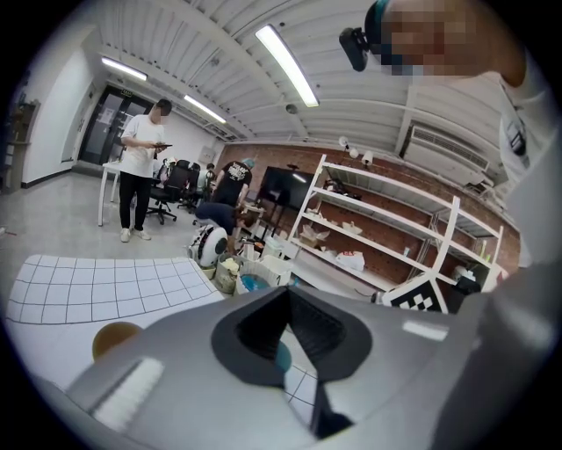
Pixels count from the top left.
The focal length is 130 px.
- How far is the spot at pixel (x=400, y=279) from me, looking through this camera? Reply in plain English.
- It's about 1.66 m away.
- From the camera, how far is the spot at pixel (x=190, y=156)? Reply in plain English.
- 3.82 m.
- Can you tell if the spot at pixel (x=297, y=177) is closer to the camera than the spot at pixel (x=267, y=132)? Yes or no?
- Yes.
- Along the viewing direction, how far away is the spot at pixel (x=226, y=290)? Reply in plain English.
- I'd estimate 1.15 m.
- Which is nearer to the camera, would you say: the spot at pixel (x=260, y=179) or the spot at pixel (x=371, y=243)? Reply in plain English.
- That would be the spot at pixel (x=371, y=243).
